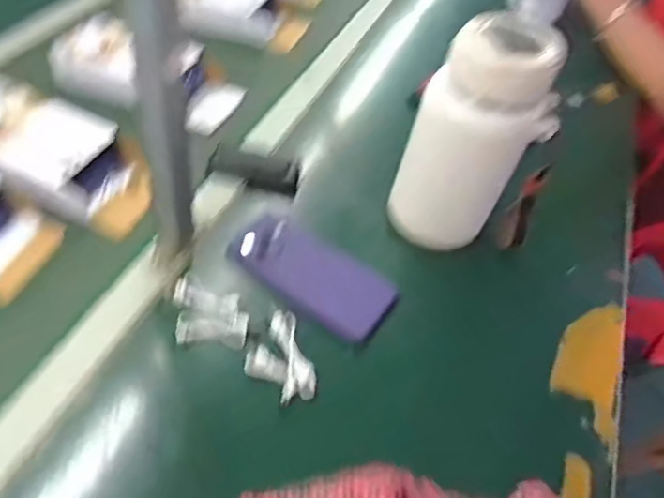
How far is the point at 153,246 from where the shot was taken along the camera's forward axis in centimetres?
52.0

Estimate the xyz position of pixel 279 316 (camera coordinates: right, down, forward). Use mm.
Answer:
(-51, 60, 494)

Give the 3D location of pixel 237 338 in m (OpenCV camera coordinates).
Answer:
(-0.089, 0.080, 0.489)

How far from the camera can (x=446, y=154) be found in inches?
20.57

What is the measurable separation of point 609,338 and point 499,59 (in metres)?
0.286

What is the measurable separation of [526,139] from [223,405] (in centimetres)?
54.8

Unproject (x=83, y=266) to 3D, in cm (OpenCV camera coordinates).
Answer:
(-40.0, 2.9, 80.7)

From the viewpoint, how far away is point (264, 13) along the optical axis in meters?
0.792

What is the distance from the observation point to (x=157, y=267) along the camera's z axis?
0.514 m

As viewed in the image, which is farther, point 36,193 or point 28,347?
point 28,347

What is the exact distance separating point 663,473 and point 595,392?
66.5 centimetres

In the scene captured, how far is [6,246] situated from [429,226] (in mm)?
429

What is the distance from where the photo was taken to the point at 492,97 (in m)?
0.470

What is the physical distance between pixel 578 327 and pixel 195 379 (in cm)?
50.0

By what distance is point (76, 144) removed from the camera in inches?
21.27

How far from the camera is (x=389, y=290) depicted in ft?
1.682

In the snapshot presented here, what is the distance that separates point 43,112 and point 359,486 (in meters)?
0.495

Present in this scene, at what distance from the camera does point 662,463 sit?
3.462 feet

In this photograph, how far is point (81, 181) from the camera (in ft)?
1.793
